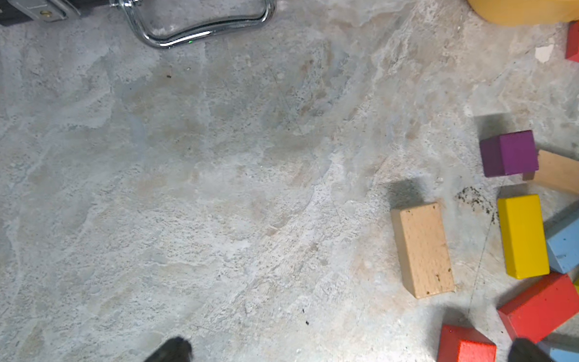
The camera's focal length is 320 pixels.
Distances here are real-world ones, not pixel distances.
The direct distance between the spot at pixel (290, 29) and the spot at pixel (240, 337) works out to 22.6 cm.
Measured from the camera, the spot at pixel (290, 29) is 26.2 cm away.
The spot at pixel (131, 29) has a depth from the camera of 25.1 cm.
Looking through the camera, the spot at pixel (25, 129) is about 27.4 cm away.
The spot at pixel (34, 228) sits 27.1 cm from the camera.
